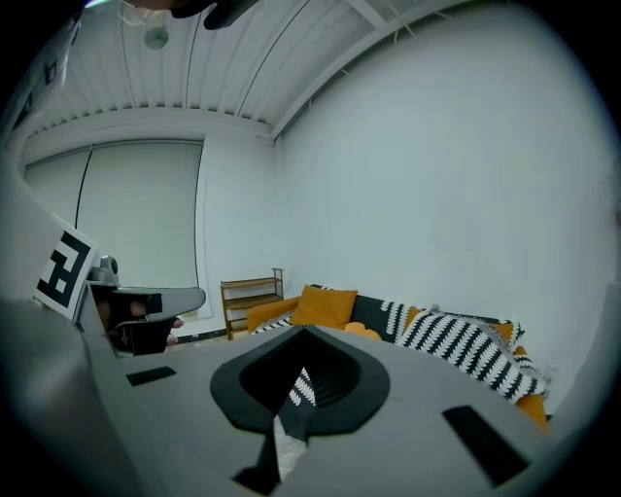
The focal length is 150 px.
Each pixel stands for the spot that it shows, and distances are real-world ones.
Distance of the point at (413,183) relative to the point at (266,278)? Reply in plain English.
The point at (413,183) lies at a distance from the point at (266,278) of about 1583 millimetres.
In this picture, how far from the camera is the point at (413,183)? Reply in plain English.
Measured from the camera, the point at (413,183) is 650 millimetres away.
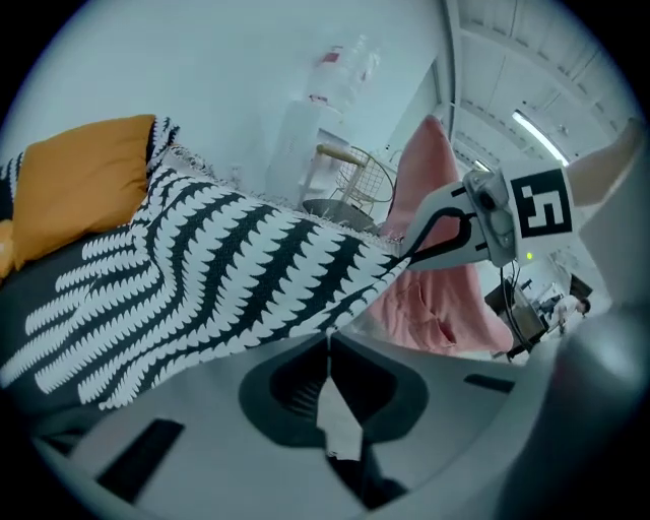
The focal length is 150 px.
Distance of the point at (435,336) relative to the point at (367,361)? Reply in plain English.
The point at (435,336) lies at a distance from the point at (367,361) of about 479 millimetres.
In this picture, how far from the camera is the point at (435,336)? Reply in plain English.
Measured from the camera, the point at (435,336) is 378 millimetres away.
